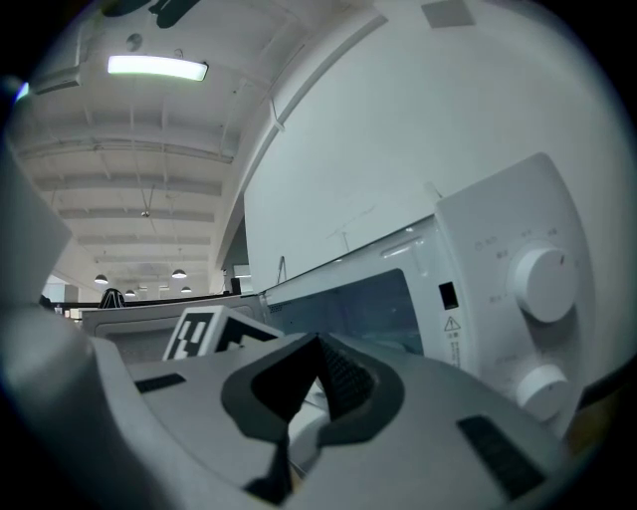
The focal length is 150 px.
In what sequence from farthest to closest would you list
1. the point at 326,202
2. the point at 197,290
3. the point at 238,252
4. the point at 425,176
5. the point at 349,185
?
the point at 197,290
the point at 238,252
the point at 326,202
the point at 349,185
the point at 425,176

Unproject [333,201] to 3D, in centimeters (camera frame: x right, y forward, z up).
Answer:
(5.9, 63.0, 24.0)

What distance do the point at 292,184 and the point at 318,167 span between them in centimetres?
24.5

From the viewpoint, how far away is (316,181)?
0.718 metres

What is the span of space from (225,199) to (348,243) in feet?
9.955

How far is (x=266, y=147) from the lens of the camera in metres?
1.238

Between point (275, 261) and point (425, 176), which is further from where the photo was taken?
point (275, 261)

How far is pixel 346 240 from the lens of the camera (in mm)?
524

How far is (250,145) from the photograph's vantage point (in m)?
1.600

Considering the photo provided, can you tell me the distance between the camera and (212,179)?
282.5 cm

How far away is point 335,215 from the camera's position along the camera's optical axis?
62.1cm

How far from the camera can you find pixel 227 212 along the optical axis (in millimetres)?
2281

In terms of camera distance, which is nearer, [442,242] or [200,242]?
[442,242]

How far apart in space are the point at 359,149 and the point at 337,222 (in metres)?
0.318

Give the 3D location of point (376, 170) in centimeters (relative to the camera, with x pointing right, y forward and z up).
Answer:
(20.3, 48.1, 31.0)

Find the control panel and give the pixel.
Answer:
(518, 300)

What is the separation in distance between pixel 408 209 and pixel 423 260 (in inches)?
13.27

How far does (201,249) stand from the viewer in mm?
4794
